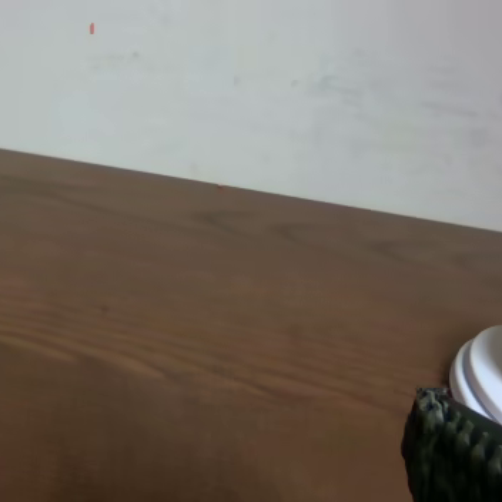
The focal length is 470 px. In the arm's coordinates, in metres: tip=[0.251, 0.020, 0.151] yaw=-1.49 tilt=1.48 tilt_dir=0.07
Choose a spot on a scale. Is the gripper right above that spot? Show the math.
Scale: at (484, 385)
Spot straight below the gripper: below the picture
Error right in the picture ≈ 0.210 m
Error up in the picture ≈ 0.153 m
Picture right, in the arm's axes = (cos(yaw), sin(yaw)) = (cos(-1.49), sin(-1.49)) = (0.081, -0.997)
Picture up, in the arm's axes = (-sin(yaw), cos(yaw)) = (0.997, 0.081)
Move = error right × picture right + error up × picture up = 0.210 × (0.081, -0.997) + 0.153 × (0.997, 0.081) = (0.170, -0.197) m
Target = tip + move = (0.251, 0.020) + (0.170, -0.197) = (0.421, -0.177) m
Distance to move = √(0.170² + (-0.197)²) = 0.260 m
Lined up (within 0.02 m)? 0.260 ≥ 0.02, so no
